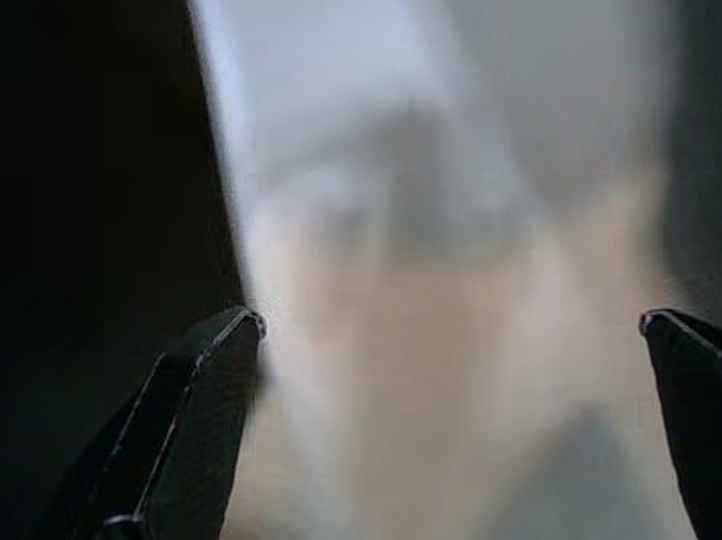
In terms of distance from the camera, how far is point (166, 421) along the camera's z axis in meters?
0.08

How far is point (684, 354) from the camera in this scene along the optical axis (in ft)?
0.32

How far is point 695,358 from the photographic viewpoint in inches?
3.66

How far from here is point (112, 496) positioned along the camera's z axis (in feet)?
0.24

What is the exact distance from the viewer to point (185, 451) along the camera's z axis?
8.1 cm
